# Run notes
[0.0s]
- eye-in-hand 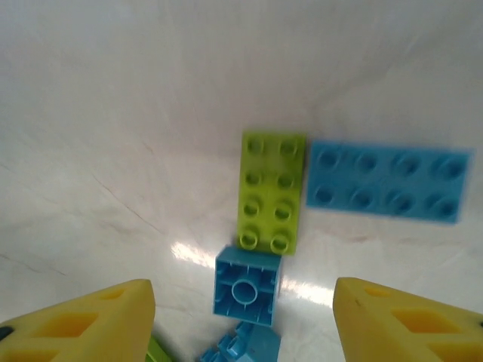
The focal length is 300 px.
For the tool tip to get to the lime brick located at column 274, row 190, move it 0.016 metres right, 0.003 metres up and 0.065 metres forward.
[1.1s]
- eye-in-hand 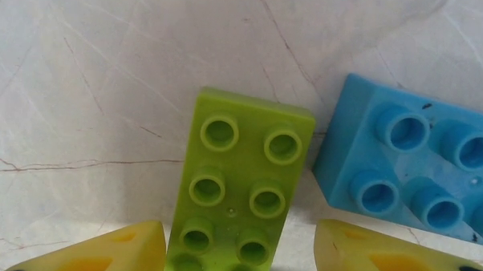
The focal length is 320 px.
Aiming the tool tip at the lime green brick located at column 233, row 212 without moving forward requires 0.001 metres left and 0.011 metres up.
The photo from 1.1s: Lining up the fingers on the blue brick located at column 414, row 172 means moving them 0.042 metres right and 0.027 metres up.
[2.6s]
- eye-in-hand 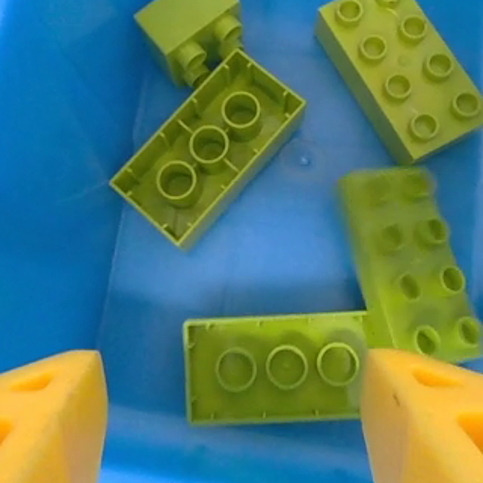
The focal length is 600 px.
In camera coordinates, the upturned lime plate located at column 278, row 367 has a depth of 0.184 metres.
